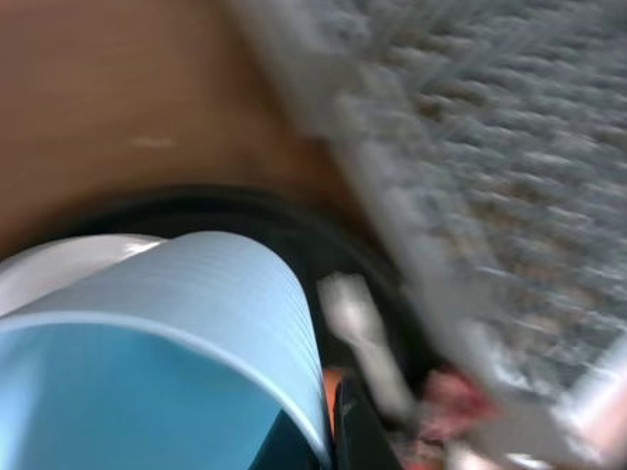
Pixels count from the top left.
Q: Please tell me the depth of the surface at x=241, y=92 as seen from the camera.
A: 39.1 cm
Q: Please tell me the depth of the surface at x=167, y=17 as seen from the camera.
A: 38.7 cm
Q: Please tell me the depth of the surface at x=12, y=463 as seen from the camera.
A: 8.9 cm
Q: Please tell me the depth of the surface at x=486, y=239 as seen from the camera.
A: 42.4 cm
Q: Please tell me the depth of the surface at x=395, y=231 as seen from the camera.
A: 36.4 cm
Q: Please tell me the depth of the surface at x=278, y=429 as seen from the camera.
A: 7.1 cm
